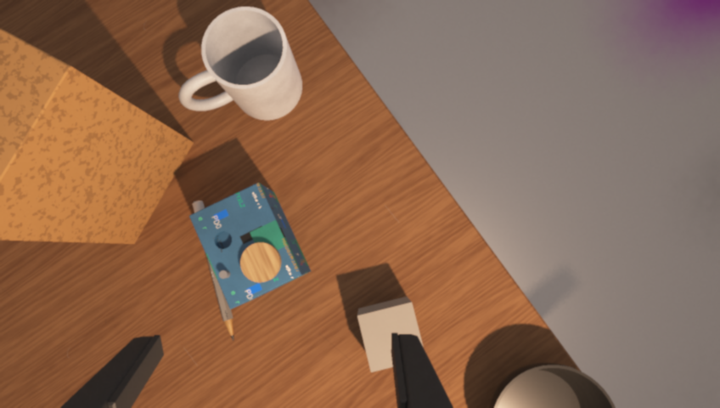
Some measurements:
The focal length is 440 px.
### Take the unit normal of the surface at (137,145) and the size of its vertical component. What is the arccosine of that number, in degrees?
90

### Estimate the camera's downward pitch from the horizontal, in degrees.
84

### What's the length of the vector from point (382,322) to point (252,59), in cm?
27.1

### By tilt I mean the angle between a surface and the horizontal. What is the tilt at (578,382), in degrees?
70

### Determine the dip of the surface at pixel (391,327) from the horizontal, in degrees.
0

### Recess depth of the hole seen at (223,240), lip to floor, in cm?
0.7

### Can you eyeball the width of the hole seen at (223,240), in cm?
1.4

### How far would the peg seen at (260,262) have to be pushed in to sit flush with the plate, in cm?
0.6

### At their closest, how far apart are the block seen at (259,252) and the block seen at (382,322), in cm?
5.4

